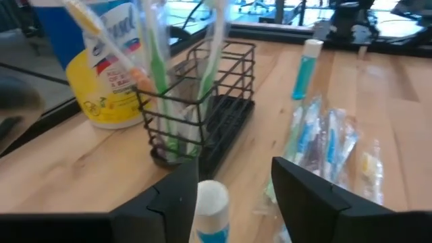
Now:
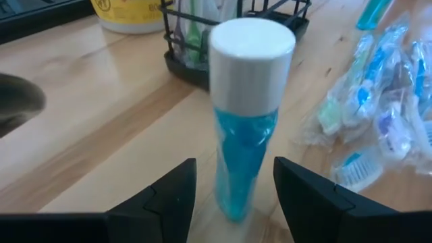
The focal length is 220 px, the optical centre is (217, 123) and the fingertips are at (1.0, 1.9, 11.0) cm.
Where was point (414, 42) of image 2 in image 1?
[330, 111]
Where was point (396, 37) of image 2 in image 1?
[316, 110]
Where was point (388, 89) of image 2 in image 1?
[311, 159]
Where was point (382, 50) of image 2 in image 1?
[307, 125]
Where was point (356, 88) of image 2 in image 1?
[292, 159]
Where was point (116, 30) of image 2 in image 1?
[106, 127]
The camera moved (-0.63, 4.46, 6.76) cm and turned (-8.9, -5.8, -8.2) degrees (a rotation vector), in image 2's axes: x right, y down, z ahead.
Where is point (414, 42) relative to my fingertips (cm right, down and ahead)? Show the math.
Same point in image 1: (330, 111)
Lens distortion: small
Without the rotation = (330, 111) rotated by (8.9, 5.8, 8.2) degrees = (365, 94)
Shift in y = 94 - 42 = 52 px
Pixels from centre = 94 - 123 = -29 px
Depth = (focal length · move down - pixels from centre · move ahead) / shift = (220 · 4.46 - (-29) · 6.76) / 52 = (981.2 - (-196.04)) / 52 = 1177.24 / 52 = 22.6 cm
Right of the camera ≈ 20.6 cm
Down from the camera ≈ -8.5 cm
From the fingertips = (right, down, depth) - fingertips = (20.6, -8.5, 22.6) - (1.0, 1.9, 11.0) = (19.6, -10.4, 11.6) cm
If I closed now, would that point be between the fingertips? no
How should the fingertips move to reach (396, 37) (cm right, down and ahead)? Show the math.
Same point in image 1: (316, 110)
Lens distortion: small
Without the rotation = (316, 110) rotated by (8.9, 5.8, 8.2) degrees = (350, 91)
Shift in y = 91 - 37 = 54 px
Pixels from centre = 91 - 123 = -32 px
Depth = (focal length · move down - pixels from centre · move ahead) / shift = (220 · 4.46 - (-32) · 6.76) / 54 = (981.2 - (-216.32)) / 54 = 1197.52 / 54 = 22.2 cm
Right of the camera ≈ 18.4 cm
Down from the camera ≈ -8.9 cm
From the fingertips = (right, down, depth) - fingertips = (18.4, -8.9, 22.2) - (1.0, 1.9, 11.0) = (17.4, -10.8, 11.2) cm
If I closed now, would that point be between the fingertips? no
